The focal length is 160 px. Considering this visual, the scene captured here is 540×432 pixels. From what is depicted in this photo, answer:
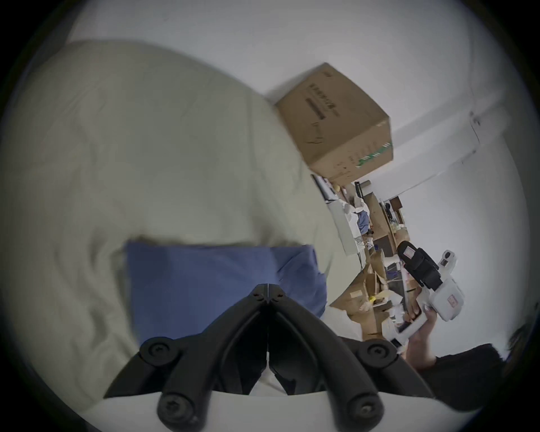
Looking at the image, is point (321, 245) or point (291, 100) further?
point (291, 100)

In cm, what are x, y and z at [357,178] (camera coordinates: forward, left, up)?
(105.9, -64.7, 28.8)

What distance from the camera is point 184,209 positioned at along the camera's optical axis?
225 millimetres

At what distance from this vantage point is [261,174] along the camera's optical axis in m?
0.42

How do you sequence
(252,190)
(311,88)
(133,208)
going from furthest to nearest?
(311,88), (252,190), (133,208)

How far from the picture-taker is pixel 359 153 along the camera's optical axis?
74.1 centimetres

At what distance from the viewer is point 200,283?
189 millimetres

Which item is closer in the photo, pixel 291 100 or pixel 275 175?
pixel 275 175

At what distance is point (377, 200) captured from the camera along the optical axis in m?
1.58

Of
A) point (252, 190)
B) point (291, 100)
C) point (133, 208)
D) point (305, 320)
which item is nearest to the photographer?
point (305, 320)

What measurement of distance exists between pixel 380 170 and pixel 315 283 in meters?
2.82

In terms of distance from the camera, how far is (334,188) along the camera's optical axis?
1.02 m

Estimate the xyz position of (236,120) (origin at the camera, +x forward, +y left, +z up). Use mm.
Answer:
(458, 111, 317)

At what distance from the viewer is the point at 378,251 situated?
5.074 ft

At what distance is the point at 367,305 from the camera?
999mm

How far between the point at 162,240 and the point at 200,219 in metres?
0.07

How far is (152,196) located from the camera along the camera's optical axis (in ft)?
0.63

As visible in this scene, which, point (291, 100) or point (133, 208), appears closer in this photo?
point (133, 208)

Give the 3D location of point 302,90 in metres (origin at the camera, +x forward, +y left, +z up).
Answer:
(0.815, -0.210, 0.826)

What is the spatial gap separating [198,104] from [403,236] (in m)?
2.70

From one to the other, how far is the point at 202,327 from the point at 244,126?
1.791ft

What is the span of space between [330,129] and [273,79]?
52.0 cm

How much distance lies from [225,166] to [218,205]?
106mm
